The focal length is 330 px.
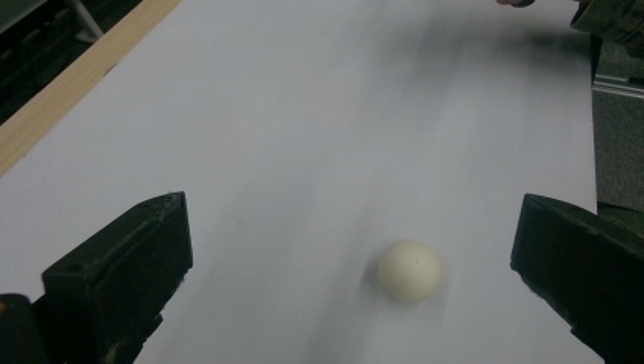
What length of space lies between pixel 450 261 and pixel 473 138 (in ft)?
0.384

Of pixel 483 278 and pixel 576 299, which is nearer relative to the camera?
pixel 576 299

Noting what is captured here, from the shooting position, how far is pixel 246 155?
0.981ft

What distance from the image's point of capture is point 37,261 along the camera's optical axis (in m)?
0.259

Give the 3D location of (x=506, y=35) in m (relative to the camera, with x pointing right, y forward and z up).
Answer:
(0.204, 0.357, 0.160)

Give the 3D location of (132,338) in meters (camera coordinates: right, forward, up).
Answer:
(-0.035, 0.060, -0.029)

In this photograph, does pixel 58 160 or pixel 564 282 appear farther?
pixel 58 160

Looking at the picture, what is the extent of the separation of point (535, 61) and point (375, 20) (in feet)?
0.583

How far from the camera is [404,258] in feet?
0.670

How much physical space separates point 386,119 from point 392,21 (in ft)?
0.504

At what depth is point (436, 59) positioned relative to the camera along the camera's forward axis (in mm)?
346

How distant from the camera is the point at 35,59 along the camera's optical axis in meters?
1.492

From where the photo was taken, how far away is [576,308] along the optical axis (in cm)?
7.1

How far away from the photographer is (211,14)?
1.397ft

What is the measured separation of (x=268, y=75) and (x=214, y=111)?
2.77 inches

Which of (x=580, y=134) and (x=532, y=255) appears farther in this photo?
(x=580, y=134)

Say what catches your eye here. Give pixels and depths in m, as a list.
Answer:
- ball (410, 269): 0.201 m

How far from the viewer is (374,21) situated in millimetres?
389
